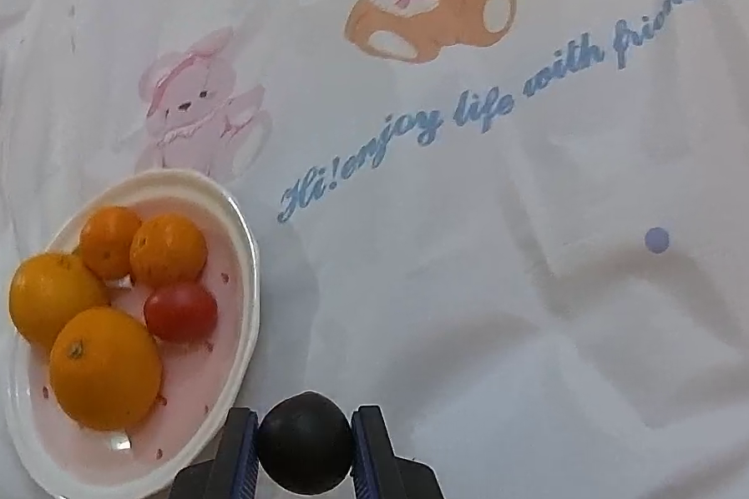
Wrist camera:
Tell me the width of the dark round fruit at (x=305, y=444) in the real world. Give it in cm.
2.3

